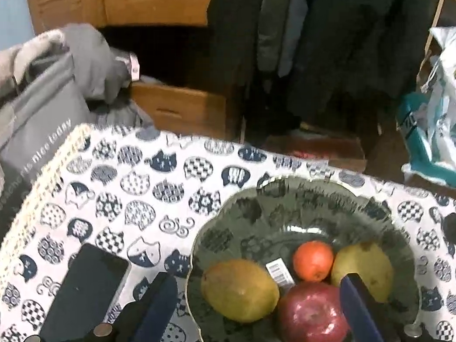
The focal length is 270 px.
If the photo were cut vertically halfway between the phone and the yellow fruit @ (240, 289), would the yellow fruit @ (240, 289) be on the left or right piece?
right
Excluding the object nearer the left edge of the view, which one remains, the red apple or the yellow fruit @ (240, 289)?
the red apple
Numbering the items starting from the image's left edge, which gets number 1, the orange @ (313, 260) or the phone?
the phone
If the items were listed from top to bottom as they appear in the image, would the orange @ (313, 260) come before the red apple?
yes
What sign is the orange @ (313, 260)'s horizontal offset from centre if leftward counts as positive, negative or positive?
negative
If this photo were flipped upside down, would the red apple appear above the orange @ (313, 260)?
yes
